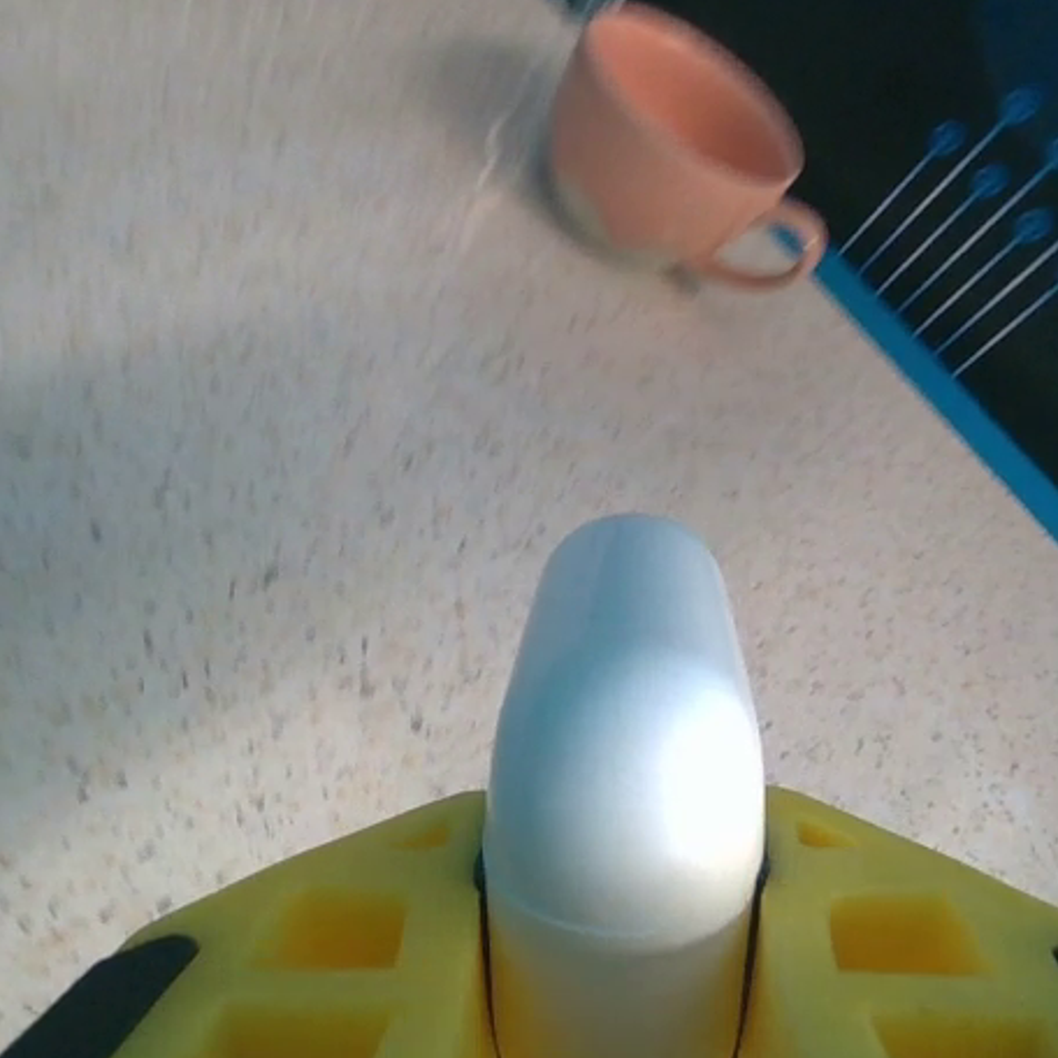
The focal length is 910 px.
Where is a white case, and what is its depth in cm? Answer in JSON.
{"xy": [622, 699], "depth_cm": 6.6}
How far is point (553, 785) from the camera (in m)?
0.06
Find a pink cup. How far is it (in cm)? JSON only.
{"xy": [667, 156], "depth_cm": 37.7}
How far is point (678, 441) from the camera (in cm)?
39.5
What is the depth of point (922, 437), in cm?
50.7
